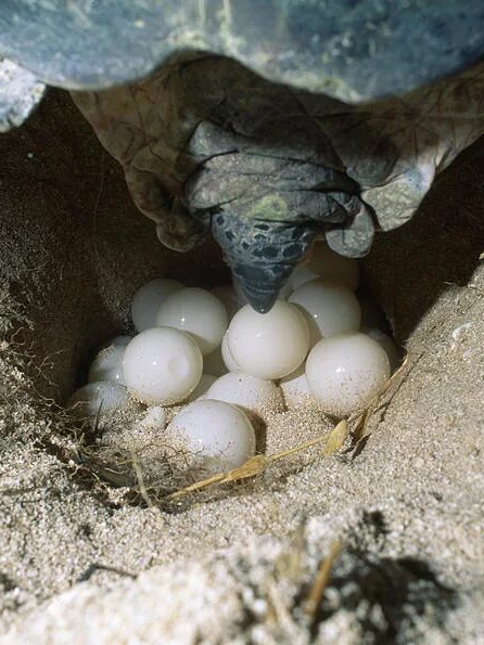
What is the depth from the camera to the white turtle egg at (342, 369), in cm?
36.5
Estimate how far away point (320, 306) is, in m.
0.41
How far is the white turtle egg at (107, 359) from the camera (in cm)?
41.5
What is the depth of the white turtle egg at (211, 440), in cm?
34.0
